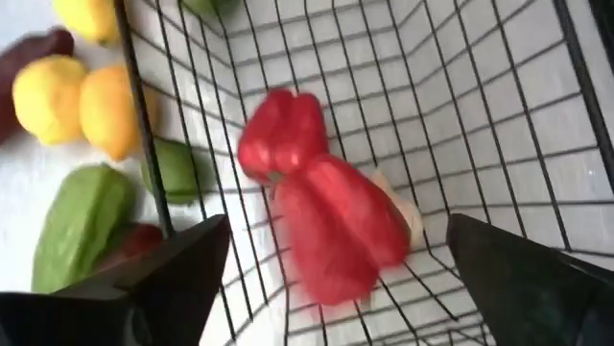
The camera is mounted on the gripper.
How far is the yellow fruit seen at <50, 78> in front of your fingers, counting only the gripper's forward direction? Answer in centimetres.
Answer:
14.1 centimetres
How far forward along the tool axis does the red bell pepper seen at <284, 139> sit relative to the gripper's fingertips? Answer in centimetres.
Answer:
8.4 centimetres
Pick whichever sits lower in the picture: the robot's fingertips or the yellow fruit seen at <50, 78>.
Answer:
the robot's fingertips
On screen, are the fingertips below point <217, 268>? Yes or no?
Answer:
no
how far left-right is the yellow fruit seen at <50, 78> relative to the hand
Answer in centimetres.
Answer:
left 20.3 centimetres
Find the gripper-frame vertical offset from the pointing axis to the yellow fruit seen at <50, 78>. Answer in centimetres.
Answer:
up 4.6 centimetres
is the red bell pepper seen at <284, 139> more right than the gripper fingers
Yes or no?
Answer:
no
